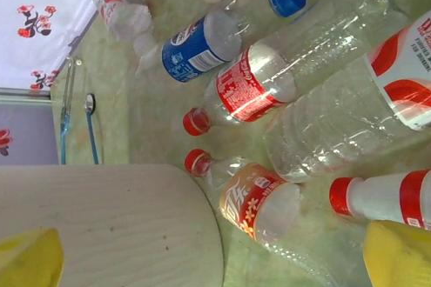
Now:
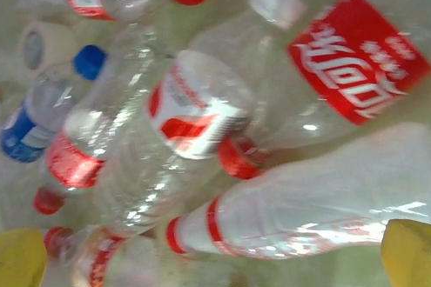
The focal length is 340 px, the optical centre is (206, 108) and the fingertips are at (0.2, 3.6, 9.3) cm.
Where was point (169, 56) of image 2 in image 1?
[397, 9]
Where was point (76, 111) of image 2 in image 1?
[264, 45]
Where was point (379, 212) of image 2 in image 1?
out of view
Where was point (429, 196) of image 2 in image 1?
out of view
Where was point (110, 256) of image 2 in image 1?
[267, 194]
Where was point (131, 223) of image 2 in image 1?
[303, 170]
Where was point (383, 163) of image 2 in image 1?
out of view
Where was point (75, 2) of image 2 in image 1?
out of view
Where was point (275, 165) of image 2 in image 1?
out of view
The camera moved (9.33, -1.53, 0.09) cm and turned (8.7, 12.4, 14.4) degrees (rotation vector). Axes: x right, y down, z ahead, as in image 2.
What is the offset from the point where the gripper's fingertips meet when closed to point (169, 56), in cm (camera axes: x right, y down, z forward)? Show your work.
In image 1: (397, 9)
Lens distortion: small
With the camera's turn undone = (397, 9) rotated by (-8.7, -12.4, -14.4) degrees = (285, 38)
Parallax in x = 285 - 169 = 116 px
Pixels from centre = 285 - 206 = 79 px
Depth = (focal length × move right - pixels from centre × move ahead) / parallax = (340 × 9.33 - 79 × 0.09) / 116 = (3172.2 - 7.11) / 116 = 3165.09 / 116 = 27.3 cm
Right of the camera = (x - centre x) × depth / focal length = (169 - 206) × 27.3 / 340 = -3.0 cm
Down from the camera = (y - centre y) × depth / focal length = (56 - 108) × 27.3 / 340 = -4.2 cm
Offset = (right, down, depth) - fingertips = (-3.0, -4.2, 27.3) - (0.2, 3.6, 9.3) = (-3.2, -7.8, 18.0) cm
Between the fingers? no
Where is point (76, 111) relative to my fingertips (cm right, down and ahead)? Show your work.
In image 1: (264, 45)
Lens distortion: small
With the camera's turn undone = (264, 45) rotated by (-8.7, -12.4, -14.4) degrees = (180, 94)
Parallax in x = 180 - 76 = 104 px
Pixels from centre = 180 - 206 = -26 px
Depth = (focal length × move right - pixels from centre × move ahead) / parallax = (340 × 9.33 - (-26) × 0.09) / 104 = (3172.2 - (-2.34)) / 104 = 3174.54 / 104 = 30.5 cm
Right of the camera = (x - centre x) × depth / focal length = (76 - 206) × 30.5 / 340 = -11.7 cm
Down from the camera = (y - centre y) × depth / focal length = (111 - 108) × 30.5 / 340 = 0.3 cm
Offset = (right, down, depth) - fingertips = (-11.7, 0.3, 30.5) - (0.2, 3.6, 9.3) = (-11.9, -3.3, 21.2) cm
Between the fingers? no
